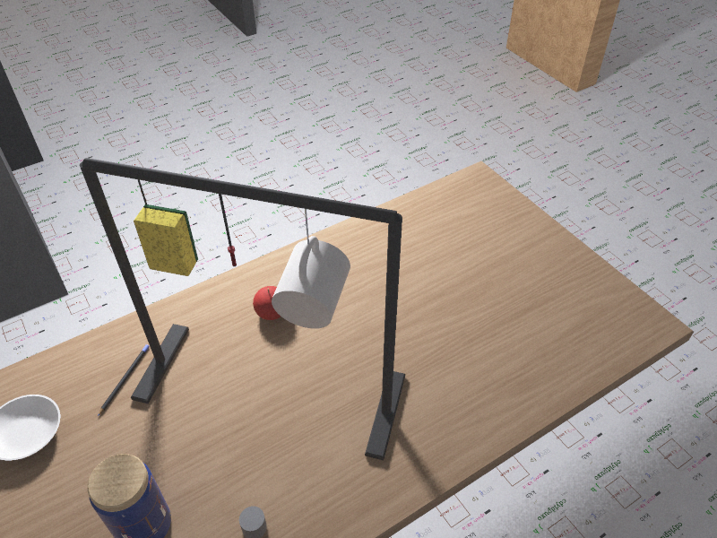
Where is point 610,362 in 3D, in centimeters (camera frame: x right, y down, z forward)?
(43.8, 16.2, 115.3)

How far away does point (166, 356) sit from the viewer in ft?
3.780

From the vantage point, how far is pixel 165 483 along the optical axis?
3.300 ft

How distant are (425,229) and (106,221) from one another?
684mm

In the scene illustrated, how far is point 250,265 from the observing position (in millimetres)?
1316

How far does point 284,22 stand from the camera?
3.500m

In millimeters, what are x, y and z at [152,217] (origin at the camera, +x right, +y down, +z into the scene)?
(-262, -66, 847)

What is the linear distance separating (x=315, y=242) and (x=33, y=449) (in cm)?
58.2

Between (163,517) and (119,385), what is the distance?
0.277 m

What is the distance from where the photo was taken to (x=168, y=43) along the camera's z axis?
11.010ft

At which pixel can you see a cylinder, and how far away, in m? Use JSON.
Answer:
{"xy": [253, 522], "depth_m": 0.933}

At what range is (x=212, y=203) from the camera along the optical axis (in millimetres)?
2519

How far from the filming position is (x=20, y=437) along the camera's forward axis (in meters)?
1.056

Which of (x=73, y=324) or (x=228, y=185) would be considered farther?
(x=73, y=324)

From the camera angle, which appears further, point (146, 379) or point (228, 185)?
point (146, 379)

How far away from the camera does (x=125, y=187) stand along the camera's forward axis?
101.70 inches

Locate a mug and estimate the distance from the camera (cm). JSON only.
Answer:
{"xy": [311, 283], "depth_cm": 84.7}

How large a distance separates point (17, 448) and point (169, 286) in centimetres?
121.3

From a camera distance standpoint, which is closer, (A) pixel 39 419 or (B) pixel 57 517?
(B) pixel 57 517
